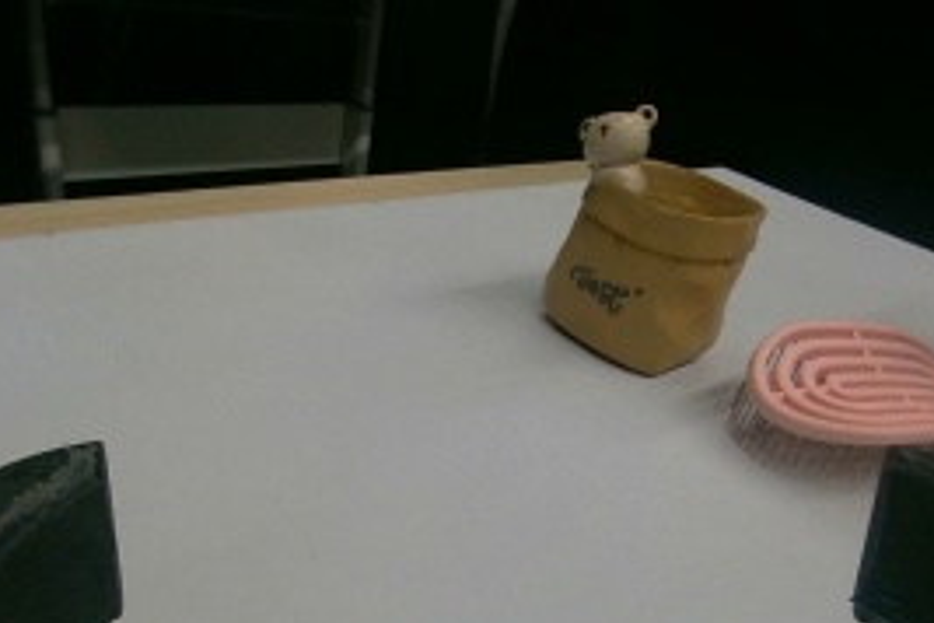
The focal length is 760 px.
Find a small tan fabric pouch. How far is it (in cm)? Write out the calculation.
Position in the image: (648, 264)
Opposite edges: (572, 229), (725, 298)
Size in pixels = sqrt((725 - 572)**2 + (298 - 229)**2) = 168 px
Real size ~ 7.4 cm
Distance = focal length * real size / size in pixels = 760 * 7.4 / 168 = 33.5 cm
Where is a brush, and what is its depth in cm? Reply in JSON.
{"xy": [848, 390], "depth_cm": 30.5}
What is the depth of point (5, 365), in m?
0.282
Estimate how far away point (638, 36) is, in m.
1.514
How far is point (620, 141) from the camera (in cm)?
32.2
